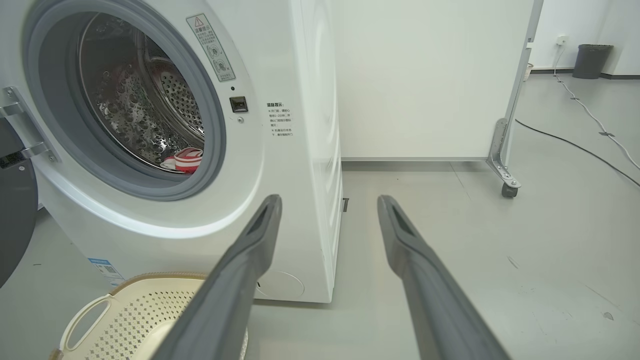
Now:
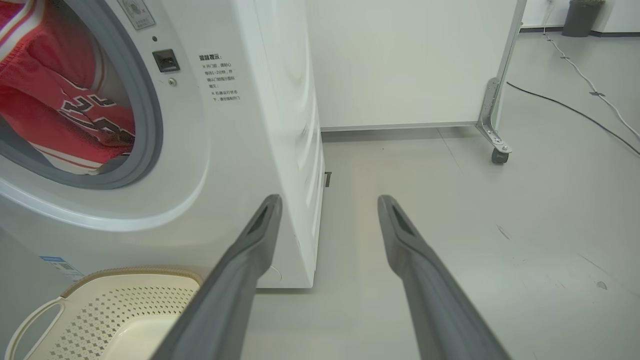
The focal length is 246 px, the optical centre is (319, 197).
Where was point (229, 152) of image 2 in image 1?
[277, 175]
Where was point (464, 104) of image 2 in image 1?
[475, 141]
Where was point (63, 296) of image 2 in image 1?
[111, 293]
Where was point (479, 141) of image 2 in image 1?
[490, 176]
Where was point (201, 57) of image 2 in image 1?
[268, 104]
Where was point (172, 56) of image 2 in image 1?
[243, 101]
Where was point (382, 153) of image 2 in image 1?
[397, 182]
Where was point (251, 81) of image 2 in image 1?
[303, 123]
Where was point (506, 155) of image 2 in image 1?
[515, 189]
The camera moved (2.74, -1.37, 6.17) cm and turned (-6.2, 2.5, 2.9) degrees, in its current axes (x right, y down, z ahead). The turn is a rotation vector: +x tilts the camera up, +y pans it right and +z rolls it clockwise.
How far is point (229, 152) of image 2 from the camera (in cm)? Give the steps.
Match in image 1: (277, 175)
Lens distortion: small
With the camera's turn undone = (277, 175) rotated by (6.2, -2.5, -2.9) degrees = (263, 150)
Shift in x = 263 - 229 = 34 px
Pixels from centre = 263 - 319 = -56 px
Depth = (focal length * move right - pixels from centre * move ahead) / shift = (246 * 2.74 - (-56) * 6.17) / 34 = (674.04 - (-345.52)) / 34 = 1019.56 / 34 = 30.0 cm
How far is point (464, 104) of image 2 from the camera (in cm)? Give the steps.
Match in image 1: (475, 141)
Lens distortion: small
With the camera's turn undone = (475, 141) rotated by (6.2, -2.5, -2.9) degrees = (461, 106)
Shift in x = 461 - 464 = -3 px, too small to triangulate
Depth by eye ~ 83.7 cm
